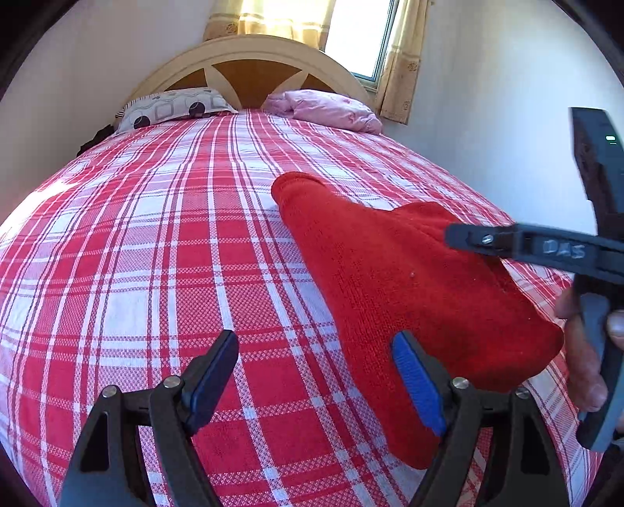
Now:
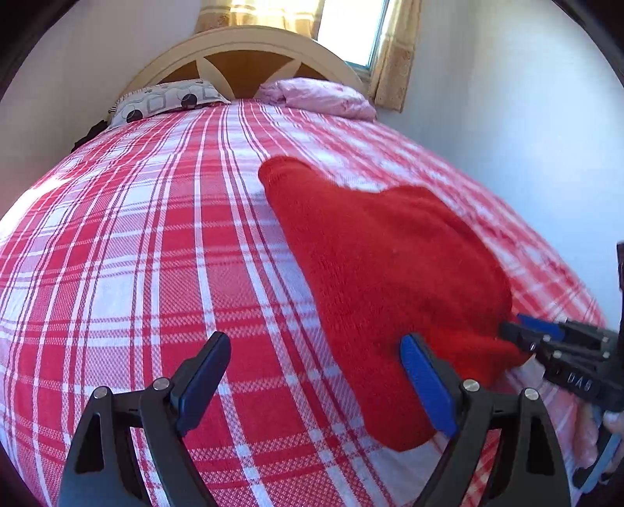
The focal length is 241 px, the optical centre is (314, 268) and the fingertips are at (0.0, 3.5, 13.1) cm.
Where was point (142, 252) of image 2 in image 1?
[156, 268]
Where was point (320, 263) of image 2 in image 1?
[338, 283]
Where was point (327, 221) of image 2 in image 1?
[342, 239]
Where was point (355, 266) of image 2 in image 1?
[372, 286]
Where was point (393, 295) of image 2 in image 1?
[411, 315]
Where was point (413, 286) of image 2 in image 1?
[430, 306]
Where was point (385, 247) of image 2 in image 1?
[401, 266]
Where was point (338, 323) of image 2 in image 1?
[358, 343]
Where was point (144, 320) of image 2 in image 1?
[161, 340]
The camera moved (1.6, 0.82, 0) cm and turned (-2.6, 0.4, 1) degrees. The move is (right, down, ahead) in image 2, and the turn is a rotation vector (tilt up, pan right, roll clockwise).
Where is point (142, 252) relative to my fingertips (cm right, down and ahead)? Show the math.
Same point in image 1: (156, 268)
Lens distortion: too large to triangulate
Estimated depth ≈ 18.0 cm
Right of the camera ≈ -15.8 cm
Down from the camera ≈ -1.5 cm
From the fingertips = (right, down, depth) - fingertips = (-15.8, -1.5, 18.0) - (0.0, 3.5, 13.1) = (-15.8, -5.0, 4.9) cm
Between the fingers? no
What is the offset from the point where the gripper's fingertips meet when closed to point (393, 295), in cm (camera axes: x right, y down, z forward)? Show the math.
Same point in image 1: (411, 315)
Lens distortion: too large to triangulate
Estimated depth ≈ 12.8 cm
Right of the camera ≈ 4.4 cm
Down from the camera ≈ 1.4 cm
From the fingertips = (right, down, depth) - fingertips = (4.4, 1.4, 12.8) - (0.0, 3.5, 13.1) = (4.4, -2.1, -0.3) cm
Between the fingers? no
